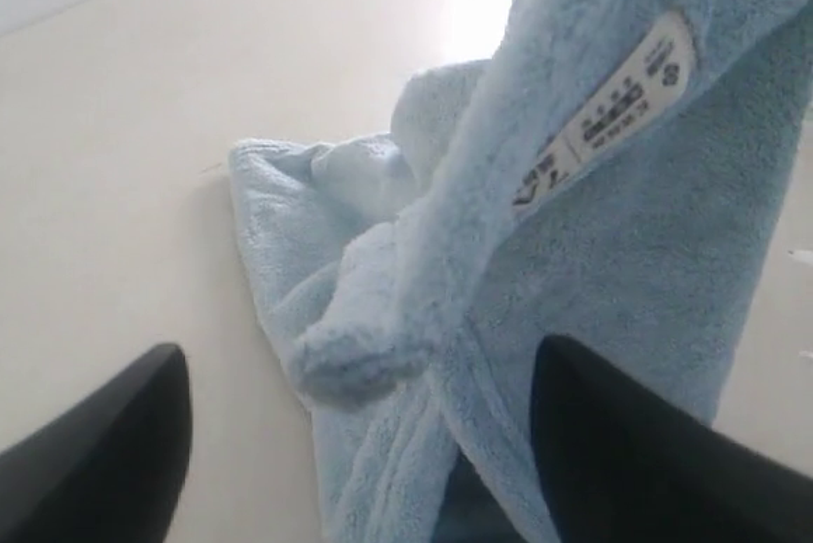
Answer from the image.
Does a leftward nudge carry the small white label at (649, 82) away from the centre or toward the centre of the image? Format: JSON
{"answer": "toward the centre"}
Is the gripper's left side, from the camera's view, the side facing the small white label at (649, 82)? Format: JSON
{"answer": "no"}
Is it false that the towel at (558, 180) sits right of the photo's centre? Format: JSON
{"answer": "no"}
